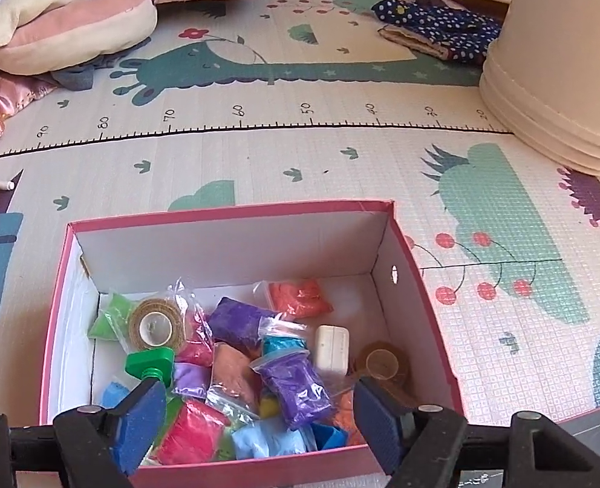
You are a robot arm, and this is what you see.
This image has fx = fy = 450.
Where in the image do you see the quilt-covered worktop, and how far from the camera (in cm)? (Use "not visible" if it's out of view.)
not visible
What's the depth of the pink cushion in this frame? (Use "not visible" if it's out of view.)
Approx. 60.8 centimeters
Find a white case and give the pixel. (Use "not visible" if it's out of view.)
332,349
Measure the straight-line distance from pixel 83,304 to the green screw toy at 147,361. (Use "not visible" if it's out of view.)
Approx. 10.1 centimeters
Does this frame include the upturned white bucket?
Yes
